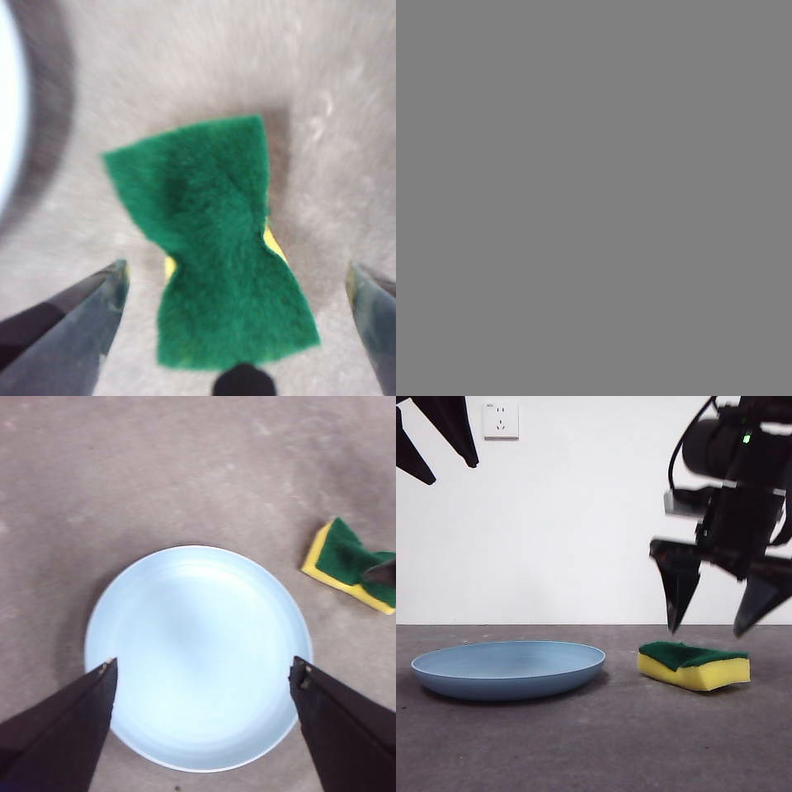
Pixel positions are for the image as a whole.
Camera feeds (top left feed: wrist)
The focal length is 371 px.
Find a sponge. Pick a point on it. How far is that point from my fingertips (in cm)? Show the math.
Where the fingertips would meet: pixel (237, 268), depth ≈ 13.4 cm
Sponge: pixel (216, 248), depth ≈ 15.1 cm
Ahead = object depth − fingertip depth = 15.1 − 13.4 = 1.7 cm
Right of the fingertips ≈ -0.9 cm
Down from the fingertips ≈ -0.5 cm
Distance = √(ahead² + right² + down²) = √(1.7² + (-0.9)² + (-0.5)²) = 2.0 cm
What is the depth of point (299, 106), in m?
0.181
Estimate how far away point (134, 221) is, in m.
0.156
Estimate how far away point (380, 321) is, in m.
0.107
